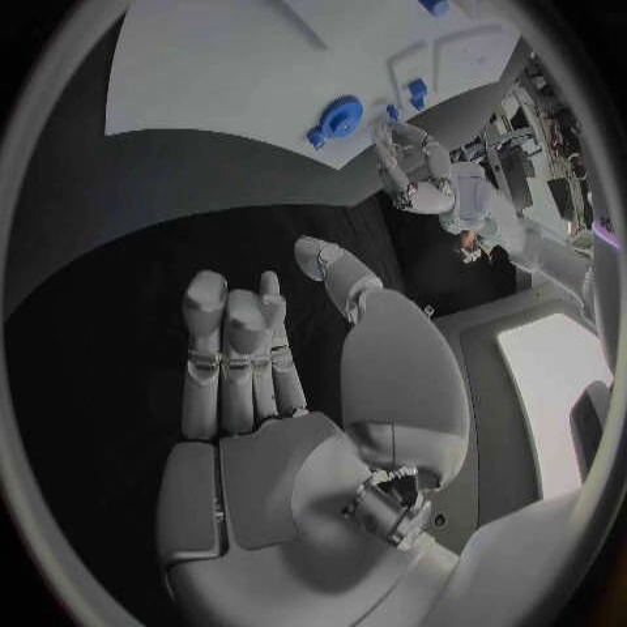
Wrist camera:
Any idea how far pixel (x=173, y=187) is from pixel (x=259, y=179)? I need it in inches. Around 5.9 inches.
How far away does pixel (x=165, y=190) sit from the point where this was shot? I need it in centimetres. It's 15.3 centimetres away.
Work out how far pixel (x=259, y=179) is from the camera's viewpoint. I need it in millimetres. I'd estimate 267 millimetres.
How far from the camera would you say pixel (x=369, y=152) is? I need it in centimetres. 32.4 centimetres or so.
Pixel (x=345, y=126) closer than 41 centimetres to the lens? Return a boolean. True
